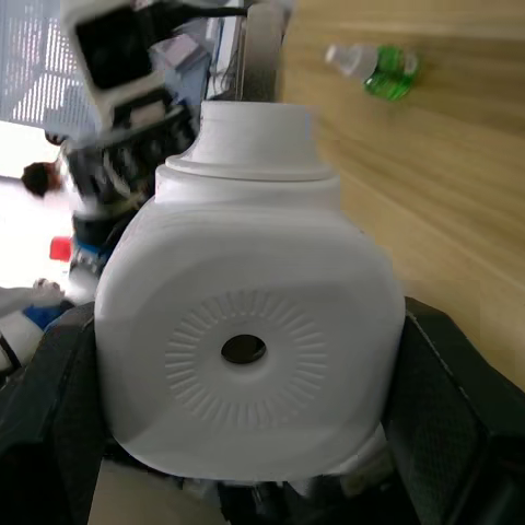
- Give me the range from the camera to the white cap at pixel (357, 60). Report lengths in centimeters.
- Estimated at 35.6 cm.
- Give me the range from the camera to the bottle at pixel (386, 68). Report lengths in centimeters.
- Estimated at 36.1 cm.
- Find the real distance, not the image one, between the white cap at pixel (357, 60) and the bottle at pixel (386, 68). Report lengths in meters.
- Somewhere around 0.028 m.
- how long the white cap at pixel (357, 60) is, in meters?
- Maybe 0.039 m.
